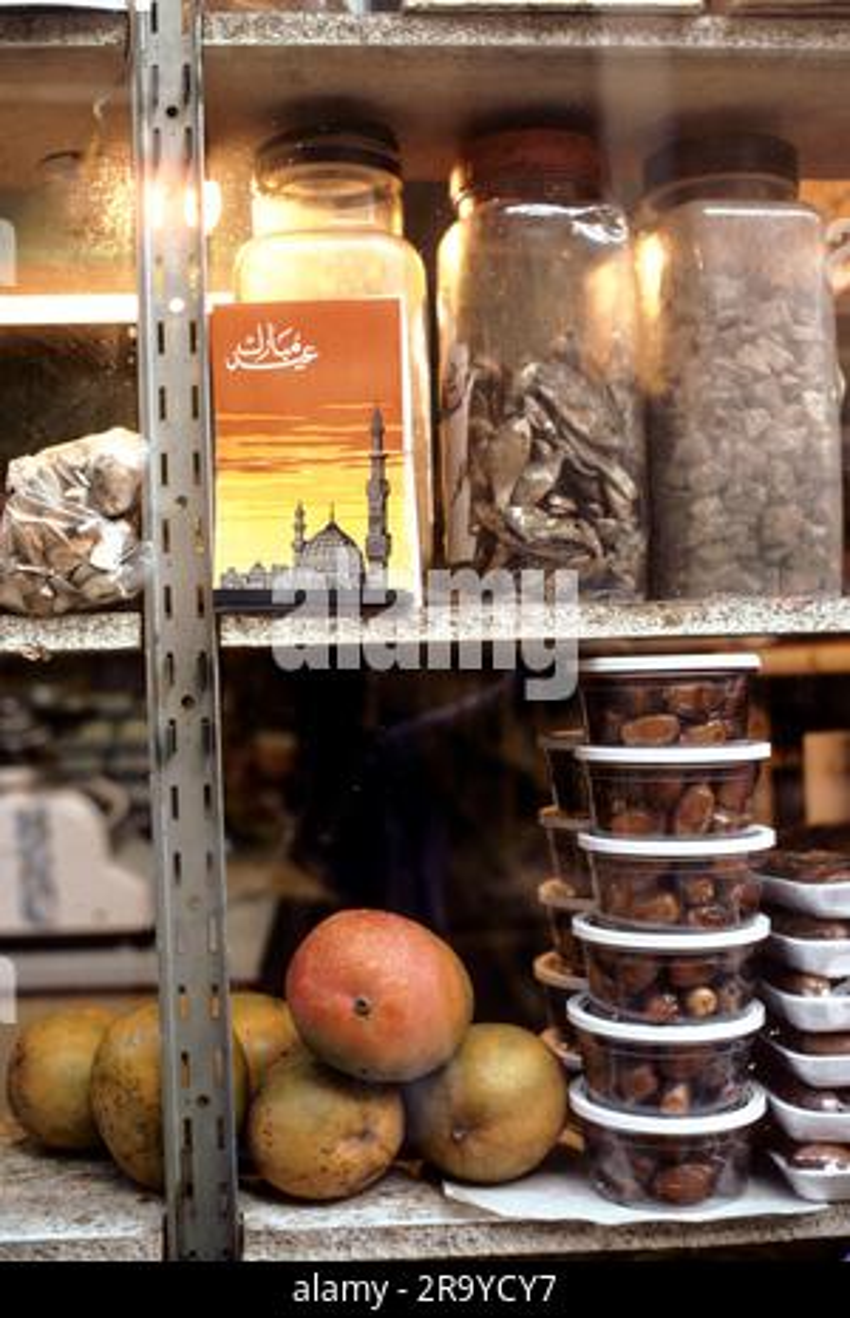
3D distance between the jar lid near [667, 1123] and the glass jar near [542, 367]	0.5 metres
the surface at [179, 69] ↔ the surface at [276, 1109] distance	0.6 metres
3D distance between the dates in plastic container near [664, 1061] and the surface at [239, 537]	0.4 metres
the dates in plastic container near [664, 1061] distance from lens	1.3 metres
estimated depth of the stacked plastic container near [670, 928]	1.3 metres
